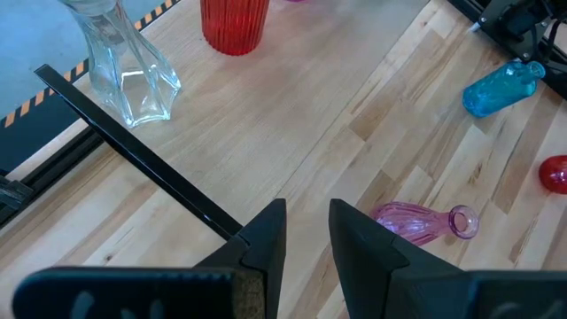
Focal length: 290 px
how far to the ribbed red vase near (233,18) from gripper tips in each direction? 55 millimeters to the left, 87 millimeters up, 172 millimeters forward
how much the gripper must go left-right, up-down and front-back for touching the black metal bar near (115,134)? 137 millimeters to the left, 2 millimeters up, 110 millimeters forward
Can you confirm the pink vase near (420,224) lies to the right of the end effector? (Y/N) Y
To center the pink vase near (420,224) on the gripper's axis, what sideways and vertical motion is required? 150 millimeters to the right, 131 millimeters down
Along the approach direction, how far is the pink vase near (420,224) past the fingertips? 199 millimeters
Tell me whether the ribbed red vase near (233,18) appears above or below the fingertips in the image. above
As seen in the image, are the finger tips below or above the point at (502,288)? above
